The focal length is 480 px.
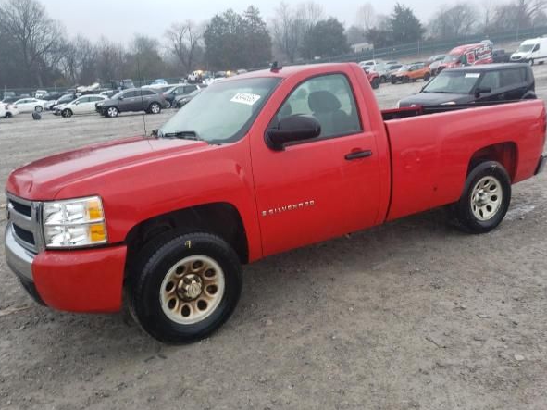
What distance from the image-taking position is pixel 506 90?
12.2m

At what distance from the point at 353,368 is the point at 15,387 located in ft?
7.09

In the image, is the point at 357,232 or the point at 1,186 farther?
the point at 1,186

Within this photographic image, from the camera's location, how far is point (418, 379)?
2871 millimetres

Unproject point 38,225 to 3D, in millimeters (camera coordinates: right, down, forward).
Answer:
(-1451, 126, 2928)

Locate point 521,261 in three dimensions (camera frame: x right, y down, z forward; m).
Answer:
(2.28, 0.52, 4.41)

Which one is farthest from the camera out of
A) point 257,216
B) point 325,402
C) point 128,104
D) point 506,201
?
point 128,104

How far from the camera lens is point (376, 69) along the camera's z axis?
45.1m

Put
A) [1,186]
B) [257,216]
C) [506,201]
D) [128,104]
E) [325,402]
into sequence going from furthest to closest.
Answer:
[128,104]
[1,186]
[506,201]
[257,216]
[325,402]

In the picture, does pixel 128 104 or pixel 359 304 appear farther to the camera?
pixel 128 104

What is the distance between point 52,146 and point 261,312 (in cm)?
1359

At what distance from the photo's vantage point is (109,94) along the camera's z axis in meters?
39.9

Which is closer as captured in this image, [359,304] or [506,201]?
[359,304]

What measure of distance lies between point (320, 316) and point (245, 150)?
4.57 ft

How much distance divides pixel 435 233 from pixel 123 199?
142 inches

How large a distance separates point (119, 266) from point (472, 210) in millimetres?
3669

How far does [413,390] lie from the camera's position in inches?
110

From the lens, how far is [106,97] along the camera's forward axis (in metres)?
33.5

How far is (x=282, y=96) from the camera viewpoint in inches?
148

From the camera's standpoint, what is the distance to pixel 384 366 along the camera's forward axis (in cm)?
301

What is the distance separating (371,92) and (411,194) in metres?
0.99

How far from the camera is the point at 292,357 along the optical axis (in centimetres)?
317

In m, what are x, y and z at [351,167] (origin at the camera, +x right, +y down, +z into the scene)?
(0.63, -0.31, 3.91)
